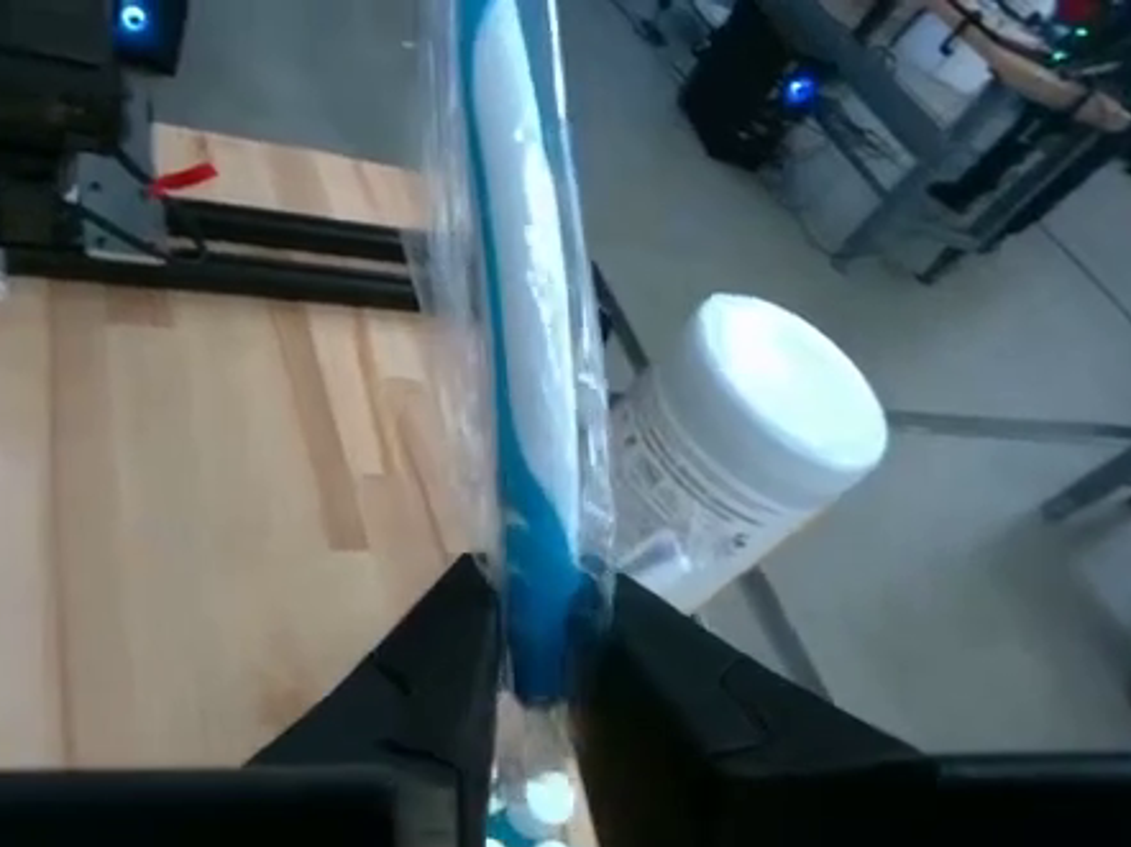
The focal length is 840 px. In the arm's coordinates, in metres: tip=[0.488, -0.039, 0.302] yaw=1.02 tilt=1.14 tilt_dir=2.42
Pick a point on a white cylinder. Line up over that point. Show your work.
White cylinder: at (748, 420)
Going straight down, the gripper lands at: (542, 596)
Offset right in the image ≈ 0.155 m
Offset up in the image ≈ 0.188 m
Image right, in the arm's axes = (cos(yaw), sin(yaw)) = (cos(1.02), sin(1.02)) = (0.523, 0.852)
Image up, in the arm's axes = (-sin(yaw), cos(yaw)) = (-0.852, 0.523)
Move = offset right × image right + offset up × image up = 0.155 × (0.523, 0.852) + 0.188 × (-0.852, 0.523) = (-0.079, 0.230) m
Goal = tip + move = (0.488, -0.039) + (-0.079, 0.230) = (0.409, 0.191) m
Length of the move = √((-0.079)² + 0.230²) = 0.243 m
Lined up to begin with (within 0.02 m)? 0.243 ≥ 0.02, so no
